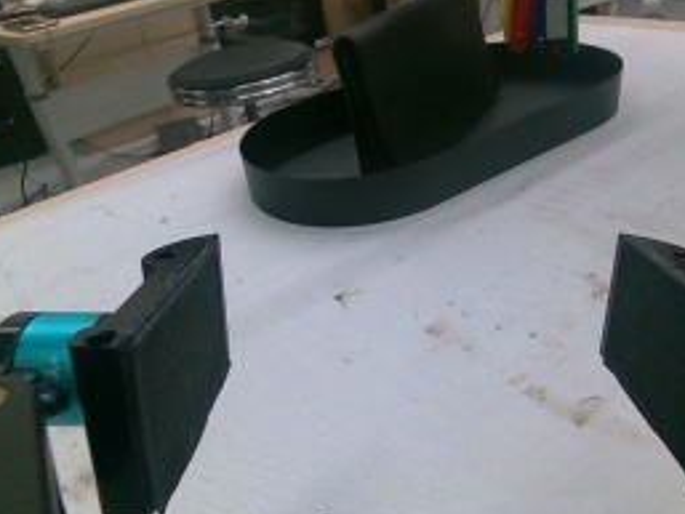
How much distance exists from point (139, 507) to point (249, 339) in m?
0.18

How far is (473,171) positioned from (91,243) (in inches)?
9.29

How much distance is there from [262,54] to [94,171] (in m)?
1.27

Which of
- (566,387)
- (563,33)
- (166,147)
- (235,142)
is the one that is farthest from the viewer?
(166,147)

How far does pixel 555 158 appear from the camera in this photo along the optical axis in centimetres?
36.0

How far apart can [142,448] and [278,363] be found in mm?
168

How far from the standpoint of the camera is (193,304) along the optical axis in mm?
91

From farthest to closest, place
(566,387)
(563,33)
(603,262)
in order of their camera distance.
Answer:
(563,33), (603,262), (566,387)

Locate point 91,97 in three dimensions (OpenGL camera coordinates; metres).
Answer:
(-0.749, 0.479, -1.767)

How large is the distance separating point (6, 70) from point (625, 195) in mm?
2472

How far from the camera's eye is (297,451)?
200 millimetres

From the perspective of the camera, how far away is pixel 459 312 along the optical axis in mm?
249

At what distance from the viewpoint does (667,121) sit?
382 mm

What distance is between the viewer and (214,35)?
1.94 meters

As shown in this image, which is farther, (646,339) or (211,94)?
(211,94)

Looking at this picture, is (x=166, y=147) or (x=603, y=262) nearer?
(x=603, y=262)

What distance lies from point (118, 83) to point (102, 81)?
5.5 cm

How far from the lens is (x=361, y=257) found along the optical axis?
0.30 m

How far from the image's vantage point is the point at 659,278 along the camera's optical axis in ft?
0.30

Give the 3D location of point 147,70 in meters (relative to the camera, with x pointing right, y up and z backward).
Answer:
(-0.624, 0.601, -1.894)

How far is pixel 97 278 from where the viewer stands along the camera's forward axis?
32.6cm

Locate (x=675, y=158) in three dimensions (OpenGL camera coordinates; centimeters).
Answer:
(19.8, 5.9, -33.5)
